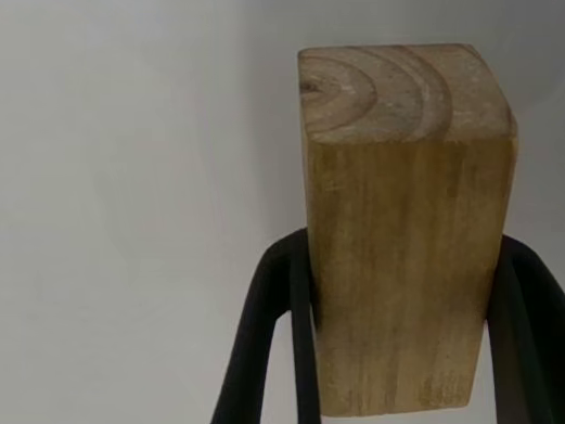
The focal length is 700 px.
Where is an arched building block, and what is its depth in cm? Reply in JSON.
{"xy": [403, 209], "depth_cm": 10.0}
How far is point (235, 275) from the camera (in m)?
0.160
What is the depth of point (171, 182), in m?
0.147
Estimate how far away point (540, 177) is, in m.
0.138
